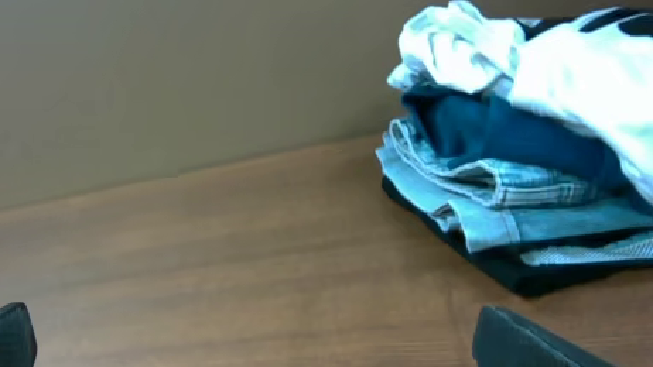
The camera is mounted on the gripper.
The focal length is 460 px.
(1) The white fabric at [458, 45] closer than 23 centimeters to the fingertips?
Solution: no
